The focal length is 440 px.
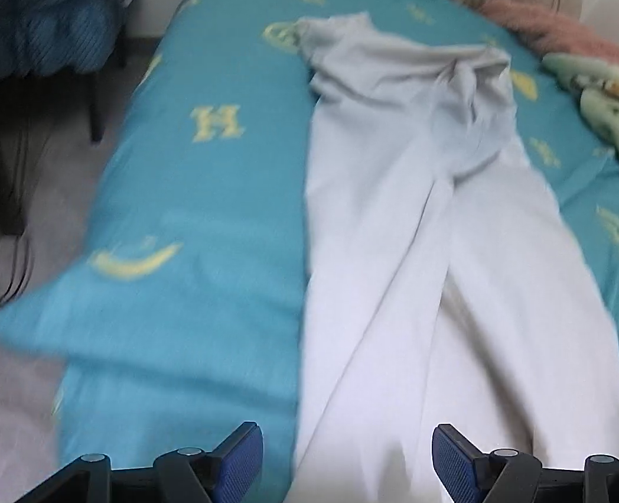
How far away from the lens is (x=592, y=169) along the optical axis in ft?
1.702

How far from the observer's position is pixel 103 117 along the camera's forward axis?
955mm

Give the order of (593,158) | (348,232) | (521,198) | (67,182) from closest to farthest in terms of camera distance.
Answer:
(348,232) < (521,198) < (593,158) < (67,182)

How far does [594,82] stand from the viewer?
634 millimetres

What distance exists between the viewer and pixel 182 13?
0.562 metres

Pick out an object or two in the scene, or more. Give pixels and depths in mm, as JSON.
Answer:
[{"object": "long white garment", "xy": [433, 246], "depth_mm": 292}, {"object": "teal sheet", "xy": [191, 198], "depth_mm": 317}]

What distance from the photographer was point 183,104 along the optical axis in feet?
1.291

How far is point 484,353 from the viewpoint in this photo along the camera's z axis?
0.864 feet

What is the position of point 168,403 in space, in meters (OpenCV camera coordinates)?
(-0.077, 0.079, 0.219)

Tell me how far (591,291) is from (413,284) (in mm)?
176

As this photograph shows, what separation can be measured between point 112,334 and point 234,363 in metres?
0.076

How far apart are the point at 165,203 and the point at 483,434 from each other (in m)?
0.268

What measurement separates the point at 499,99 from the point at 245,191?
0.321 metres

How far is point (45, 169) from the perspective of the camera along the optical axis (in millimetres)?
824

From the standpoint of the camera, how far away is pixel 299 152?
370 mm

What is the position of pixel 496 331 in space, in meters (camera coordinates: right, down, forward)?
(0.121, 0.050, 0.265)

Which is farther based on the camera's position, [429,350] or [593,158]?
[593,158]

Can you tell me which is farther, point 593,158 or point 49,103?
point 49,103
